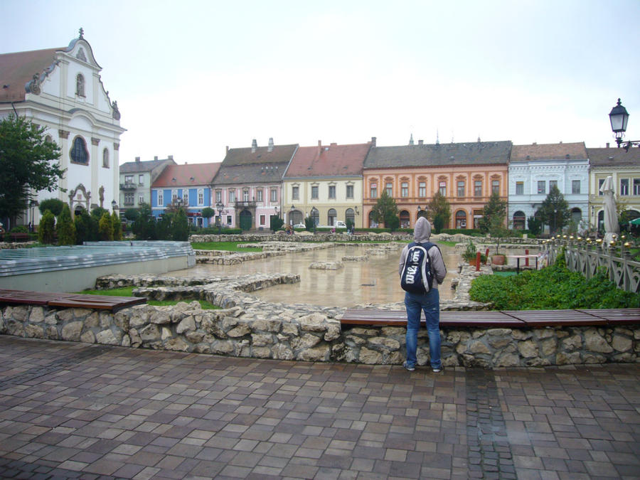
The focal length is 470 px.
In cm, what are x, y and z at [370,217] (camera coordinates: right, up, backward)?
(619, 272, -5844)

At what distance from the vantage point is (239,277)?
12828 millimetres

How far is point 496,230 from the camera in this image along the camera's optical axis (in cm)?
2323

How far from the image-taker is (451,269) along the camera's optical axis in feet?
59.7

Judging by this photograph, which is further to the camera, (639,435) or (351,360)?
(351,360)

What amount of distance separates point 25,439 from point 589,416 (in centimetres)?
461

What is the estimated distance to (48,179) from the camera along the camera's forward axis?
2875 centimetres

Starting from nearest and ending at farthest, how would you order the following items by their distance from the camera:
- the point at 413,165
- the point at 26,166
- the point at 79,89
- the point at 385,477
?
the point at 385,477 < the point at 26,166 < the point at 79,89 < the point at 413,165

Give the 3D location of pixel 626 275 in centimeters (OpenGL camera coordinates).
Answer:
(466, -54, -721)

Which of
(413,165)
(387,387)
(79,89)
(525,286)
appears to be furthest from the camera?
(413,165)

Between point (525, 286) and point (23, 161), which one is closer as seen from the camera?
point (525, 286)

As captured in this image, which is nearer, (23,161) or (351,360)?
(351,360)

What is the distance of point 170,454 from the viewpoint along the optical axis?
11.6 feet

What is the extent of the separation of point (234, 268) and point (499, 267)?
984 centimetres

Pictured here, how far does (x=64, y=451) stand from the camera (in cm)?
355

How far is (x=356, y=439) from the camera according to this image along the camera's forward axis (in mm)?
3707

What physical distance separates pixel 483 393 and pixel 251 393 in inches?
90.0

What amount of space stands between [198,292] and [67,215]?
15.1m

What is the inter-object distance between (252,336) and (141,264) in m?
10.7

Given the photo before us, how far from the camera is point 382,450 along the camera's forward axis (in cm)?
353

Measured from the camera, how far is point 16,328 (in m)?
6.95

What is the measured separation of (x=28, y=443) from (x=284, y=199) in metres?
60.1

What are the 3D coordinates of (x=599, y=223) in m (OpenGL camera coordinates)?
(31.17, 1.83, -52.84)
